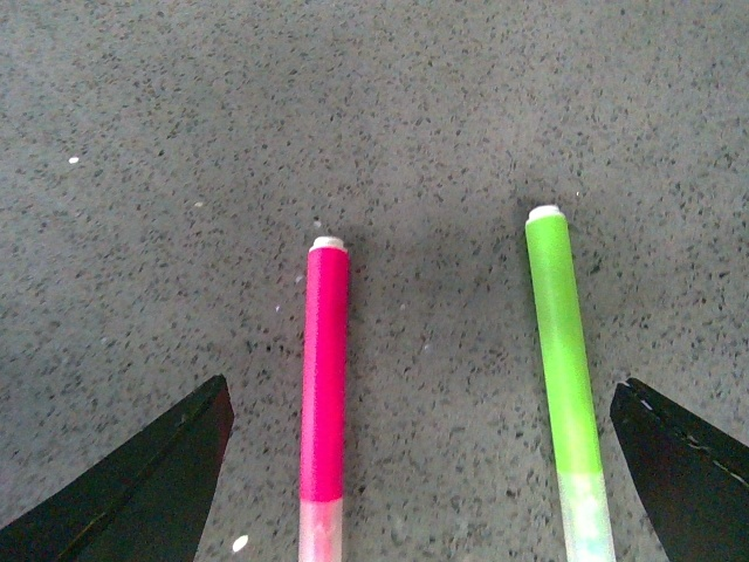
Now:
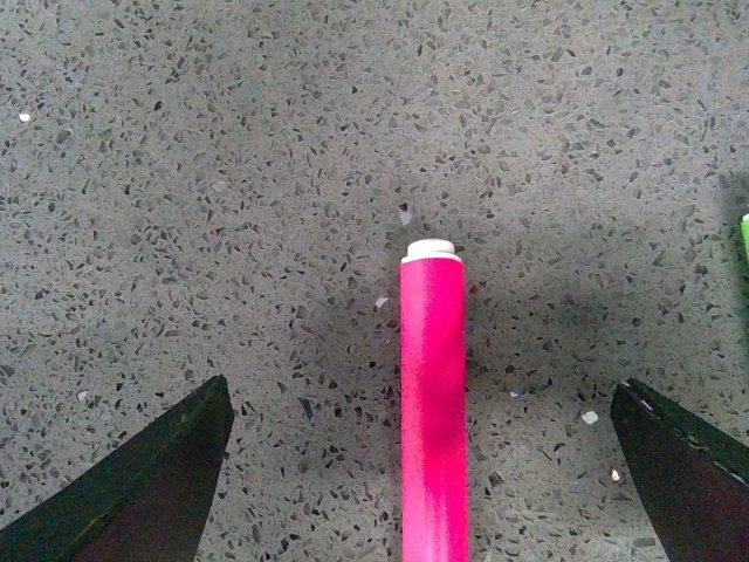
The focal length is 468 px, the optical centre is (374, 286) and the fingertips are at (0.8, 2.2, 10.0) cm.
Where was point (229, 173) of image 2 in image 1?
[206, 197]
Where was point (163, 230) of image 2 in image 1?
[161, 233]
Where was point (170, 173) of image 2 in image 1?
[167, 196]
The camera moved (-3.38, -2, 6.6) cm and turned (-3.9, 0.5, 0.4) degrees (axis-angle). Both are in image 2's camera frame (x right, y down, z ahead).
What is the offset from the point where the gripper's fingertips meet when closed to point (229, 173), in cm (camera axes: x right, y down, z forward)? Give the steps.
Same point in image 1: (206, 197)
Lens distortion: small
Without the rotation = (206, 197) rotated by (3.9, -0.5, -0.4) degrees = (198, 164)
Shift in x = 198 - 229 = -31 px
Pixels from centre = 198 - 374 = -176 px
Depth = (focal length * move right - pixels from centre * move ahead) / shift = (468 * (-3.38) - (-176) * 6.6) / (-31) = (-1581.84 - (-1161.6)) / (-31) = -420.24 / (-31) = 13.6 cm
Right of the camera = (x - centre x) * depth / focal length = (229 - 374) * 13.6 / 468 = -4.2 cm
Down from the camera = (y - centre y) * depth / focal length = (173 - 286) * 13.6 / 468 = -3.3 cm
From the fingertips = (right, down, depth) - fingertips = (-4.2, -3.3, 13.6) - (0.8, 2.2, 10.0) = (-5.0, -5.5, 3.6) cm
Between the fingers? no
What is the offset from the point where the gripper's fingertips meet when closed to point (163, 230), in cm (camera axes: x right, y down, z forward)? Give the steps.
Same point in image 1: (161, 233)
Lens distortion: small
Without the rotation = (161, 233) rotated by (3.9, -0.5, -0.4) degrees = (153, 202)
Shift in y = 202 - 230 = -28 px
Pixels from centre = 202 - 286 = -84 px
Depth = (focal length * move down - pixels from centre * move ahead) / shift = (468 * (-2) - (-84) * 6.6) / (-28) = (-936 - (-554.4)) / (-28) = -381.6 / (-28) = 13.6 cm
Right of the camera = (x - centre x) * depth / focal length = (163 - 374) * 13.6 / 468 = -6.1 cm
Down from the camera = (y - centre y) * depth / focal length = (230 - 286) * 13.6 / 468 = -1.6 cm
From the fingertips = (right, down, depth) - fingertips = (-6.1, -1.6, 13.6) - (0.8, 2.2, 10.0) = (-6.9, -3.8, 3.6) cm
Between the fingers? no
